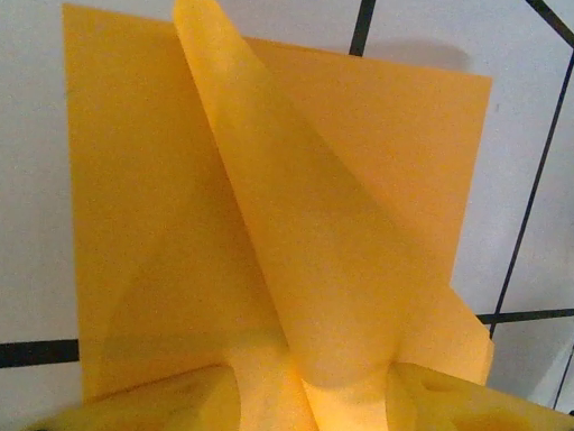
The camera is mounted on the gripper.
point column 34, row 365-point column 561, row 146 closer to camera = Point column 34, row 365
Distance (point column 34, row 365, point column 394, row 338) = 7.6cm
camera range to point column 394, row 338 = 10.7cm
point column 544, row 285 depth (from camera) = 18.1cm
point column 73, row 232 depth from viewpoint = 6.7cm
depth reading for point column 191, row 154 = 7.6cm
